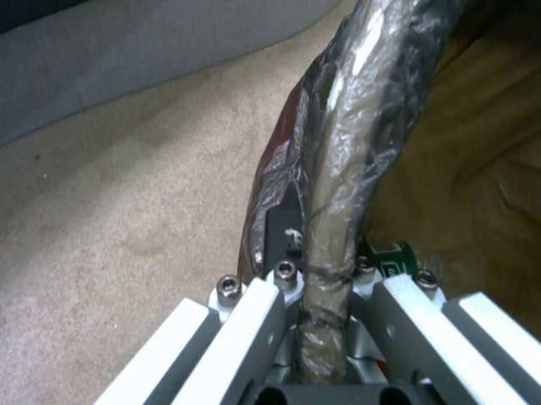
camera-nearest of the spot at pixel (25,307) and the spot at pixel (281,29): The spot at pixel (25,307)
camera-nearest of the spot at pixel (110,133) and the spot at pixel (27,237): The spot at pixel (27,237)
camera-nearest of the spot at pixel (206,113) and the spot at pixel (140,207): The spot at pixel (140,207)
the spot at pixel (173,289) depth (from camera): 36.5 cm
